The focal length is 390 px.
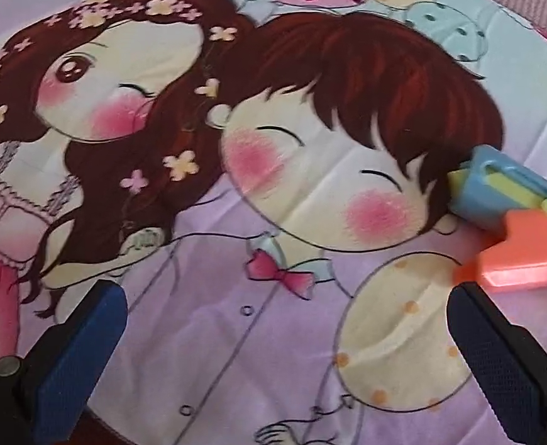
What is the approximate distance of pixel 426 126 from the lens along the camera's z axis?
0.548 feet

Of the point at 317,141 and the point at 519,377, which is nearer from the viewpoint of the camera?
the point at 519,377

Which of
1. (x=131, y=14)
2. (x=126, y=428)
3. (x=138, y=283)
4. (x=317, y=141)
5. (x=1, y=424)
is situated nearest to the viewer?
(x=1, y=424)

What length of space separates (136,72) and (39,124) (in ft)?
0.178

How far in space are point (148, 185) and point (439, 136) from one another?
131 millimetres

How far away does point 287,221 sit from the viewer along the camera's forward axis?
0.148m

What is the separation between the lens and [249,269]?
0.142 m

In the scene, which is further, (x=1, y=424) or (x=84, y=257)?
(x=84, y=257)

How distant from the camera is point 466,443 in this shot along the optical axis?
116mm

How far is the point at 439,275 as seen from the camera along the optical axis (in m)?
0.143

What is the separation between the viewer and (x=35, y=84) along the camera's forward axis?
0.163m

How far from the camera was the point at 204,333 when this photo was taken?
131 mm

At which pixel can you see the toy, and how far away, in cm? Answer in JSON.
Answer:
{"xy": [522, 230], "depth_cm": 13.0}

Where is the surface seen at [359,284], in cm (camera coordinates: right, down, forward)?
(3.2, 2.3, 14.1)

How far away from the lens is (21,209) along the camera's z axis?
0.141 metres

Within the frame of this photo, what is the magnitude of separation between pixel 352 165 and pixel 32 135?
148 millimetres

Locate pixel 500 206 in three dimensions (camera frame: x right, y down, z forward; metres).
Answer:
(0.090, -0.004, 0.135)

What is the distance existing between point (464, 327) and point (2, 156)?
0.199m
